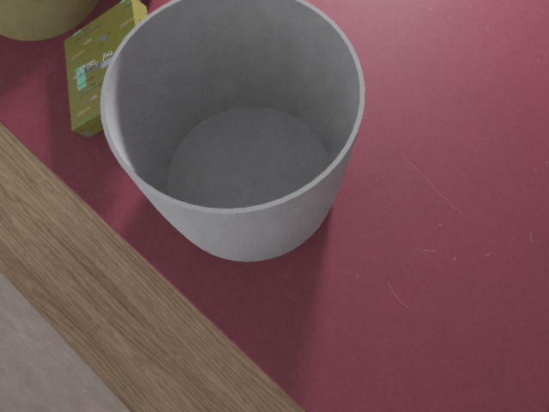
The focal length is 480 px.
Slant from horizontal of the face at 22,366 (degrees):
90
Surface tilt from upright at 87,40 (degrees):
63
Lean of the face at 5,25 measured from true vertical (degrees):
11
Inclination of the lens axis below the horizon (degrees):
70
